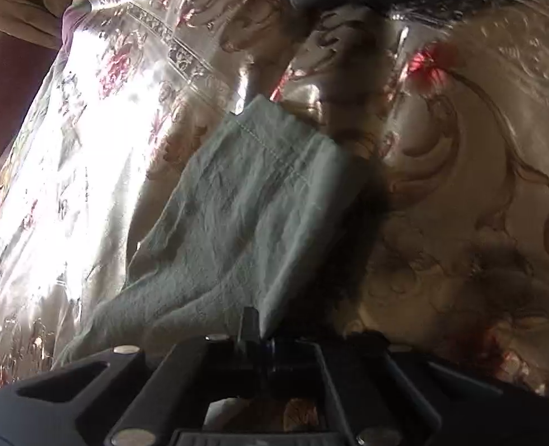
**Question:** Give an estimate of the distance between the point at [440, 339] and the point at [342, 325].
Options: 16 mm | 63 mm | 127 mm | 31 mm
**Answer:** 31 mm

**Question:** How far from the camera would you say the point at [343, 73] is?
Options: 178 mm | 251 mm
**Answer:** 178 mm

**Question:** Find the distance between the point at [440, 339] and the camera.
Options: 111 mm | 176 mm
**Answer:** 111 mm

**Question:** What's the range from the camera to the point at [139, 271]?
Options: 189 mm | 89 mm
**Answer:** 189 mm

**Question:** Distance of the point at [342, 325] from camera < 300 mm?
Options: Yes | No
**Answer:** Yes

